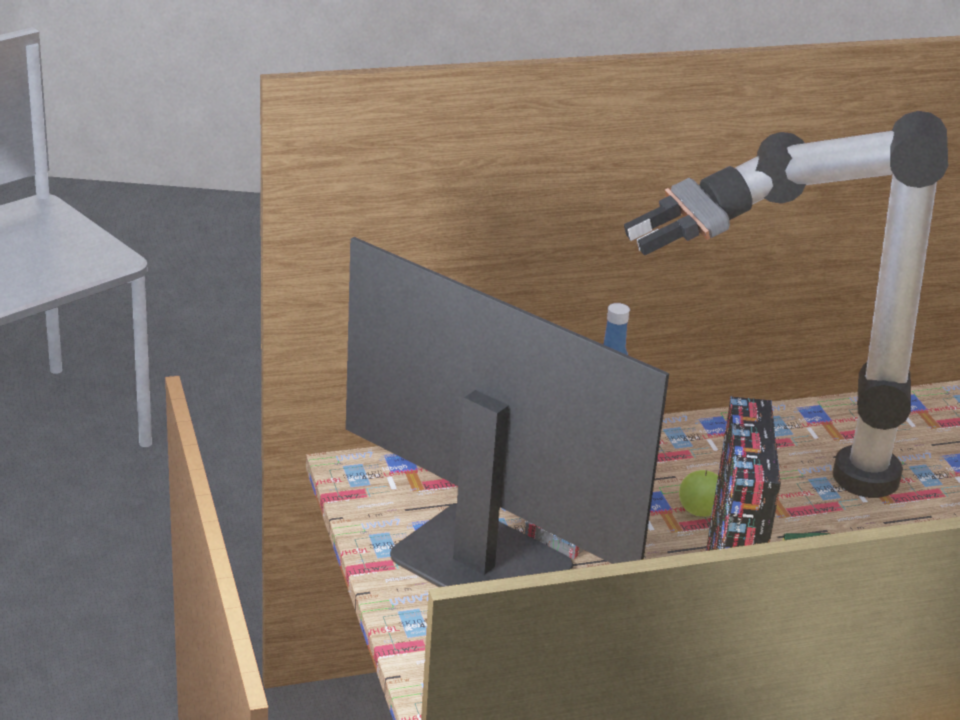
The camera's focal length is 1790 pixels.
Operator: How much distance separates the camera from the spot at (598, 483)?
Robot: 2.32 m
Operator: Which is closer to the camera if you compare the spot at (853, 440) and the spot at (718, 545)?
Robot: the spot at (718, 545)
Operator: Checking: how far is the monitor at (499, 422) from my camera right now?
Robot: 2.36 m
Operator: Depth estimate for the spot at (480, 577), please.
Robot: 2.48 m
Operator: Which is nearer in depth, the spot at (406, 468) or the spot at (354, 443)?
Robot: the spot at (406, 468)
